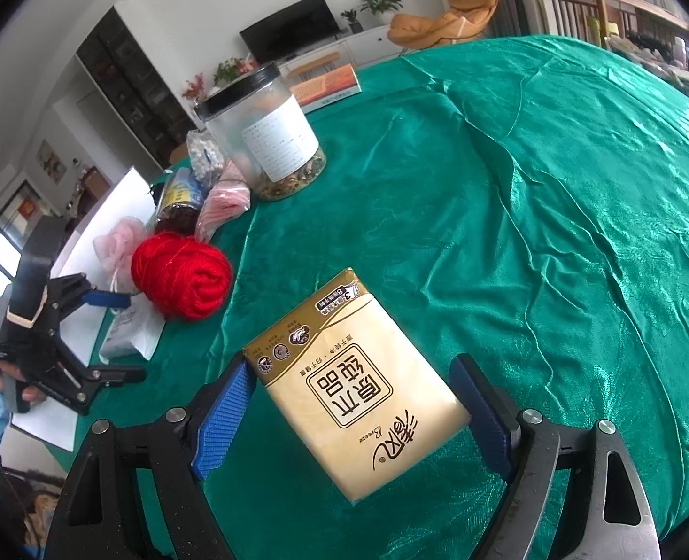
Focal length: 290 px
* **camera range to the surface at x=223, y=438:** 7.7 cm
* **camera range to the surface at x=393, y=92:** 32.7 cm
* **camera range to the surface at x=159, y=301:** 17.8 cm
* **camera range to the surface at x=484, y=160:** 18.5 cm
* **camera range to the surface at x=474, y=501:** 8.0 cm
